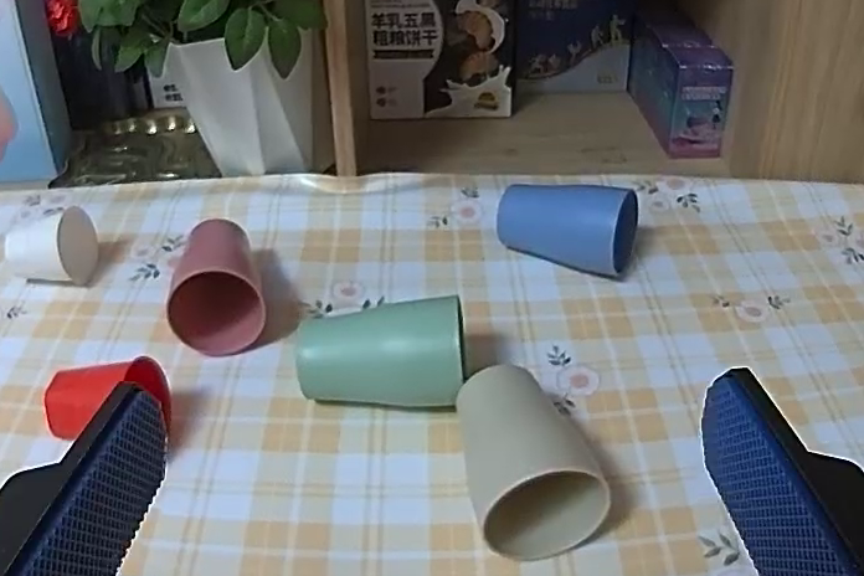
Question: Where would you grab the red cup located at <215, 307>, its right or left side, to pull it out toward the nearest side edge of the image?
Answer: left

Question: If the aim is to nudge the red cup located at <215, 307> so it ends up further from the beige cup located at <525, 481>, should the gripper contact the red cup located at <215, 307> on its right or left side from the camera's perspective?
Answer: right

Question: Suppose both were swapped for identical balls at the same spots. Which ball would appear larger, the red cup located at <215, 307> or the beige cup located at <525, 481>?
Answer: the beige cup

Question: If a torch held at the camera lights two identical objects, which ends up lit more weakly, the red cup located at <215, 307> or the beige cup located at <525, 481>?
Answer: the red cup

